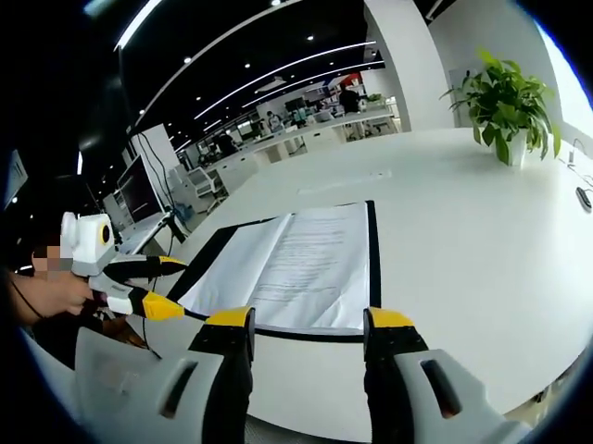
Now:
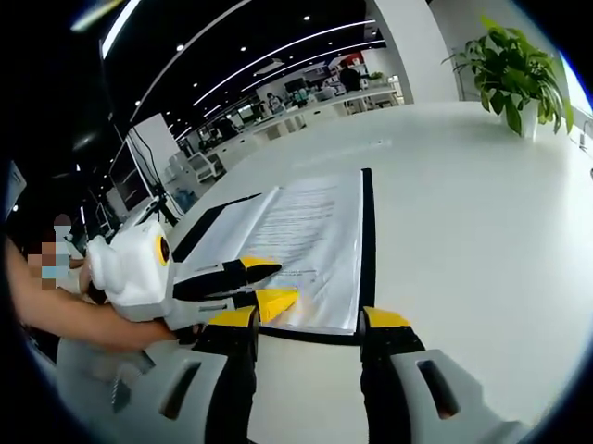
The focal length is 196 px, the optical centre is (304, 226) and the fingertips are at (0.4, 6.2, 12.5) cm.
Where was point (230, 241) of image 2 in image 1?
[250, 261]
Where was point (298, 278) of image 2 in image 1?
[318, 294]
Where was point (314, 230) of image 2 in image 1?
[328, 254]
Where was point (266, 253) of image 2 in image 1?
[287, 272]
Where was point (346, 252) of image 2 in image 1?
[357, 273]
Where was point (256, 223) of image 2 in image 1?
[275, 246]
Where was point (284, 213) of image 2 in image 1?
[300, 238]
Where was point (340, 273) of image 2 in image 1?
[353, 289]
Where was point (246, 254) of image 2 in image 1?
[269, 273]
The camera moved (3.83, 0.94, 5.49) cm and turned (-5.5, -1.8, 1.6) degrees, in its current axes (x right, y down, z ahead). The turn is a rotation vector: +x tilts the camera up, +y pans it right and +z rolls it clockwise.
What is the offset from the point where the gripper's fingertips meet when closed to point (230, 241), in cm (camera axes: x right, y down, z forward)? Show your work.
Same point in image 1: (250, 261)
Lens distortion: too large to triangulate
Estimated depth ≈ 34.1 cm
Right of the camera ≈ -13.6 cm
Down from the camera ≈ 2.9 cm
Offset = (right, down, depth) − fingertips = (-13.6, 2.9, 34.1) − (0.4, 6.2, 12.5) = (-14.0, -3.3, 21.6) cm
Would the fingertips close on that exact spot? no
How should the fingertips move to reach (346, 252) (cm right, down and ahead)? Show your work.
Same point in image 1: (357, 273)
Lens distortion: too large to triangulate
Estimated depth ≈ 21.0 cm
Right of the camera ≈ 4.6 cm
Down from the camera ≈ 2.9 cm
Offset = (right, down, depth) − fingertips = (4.6, 2.9, 21.0) − (0.4, 6.2, 12.5) = (4.2, -3.3, 8.5) cm
Would the fingertips close on that exact spot? no
